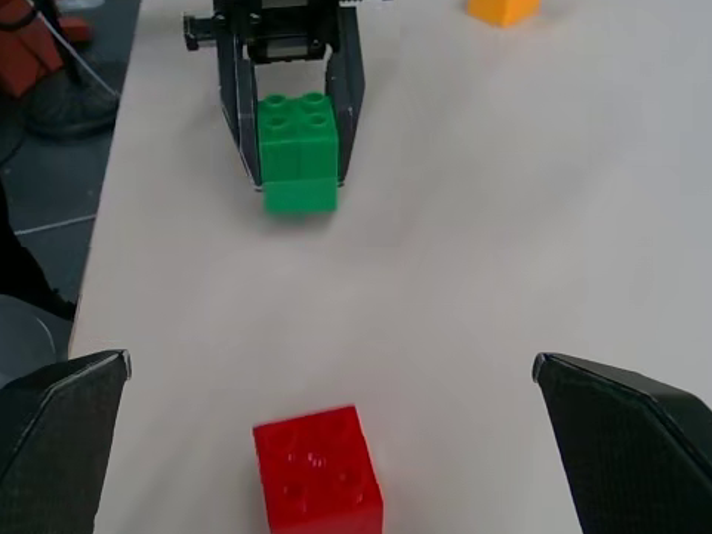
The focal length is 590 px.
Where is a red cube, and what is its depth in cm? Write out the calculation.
Pixel: (316, 472)
Opposite edges: (265, 497), (374, 473)
Size in the image = √((374 − 265)² + (497 − 473)²) = 112 px
Physical size ≈ 2.8 cm
Depth = focal length × physical size ÷ size in the image = 590 × 2.8 ÷ 112 = 14.8 cm
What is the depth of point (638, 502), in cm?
7.2
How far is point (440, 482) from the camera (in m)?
0.179
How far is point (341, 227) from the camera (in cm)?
25.6
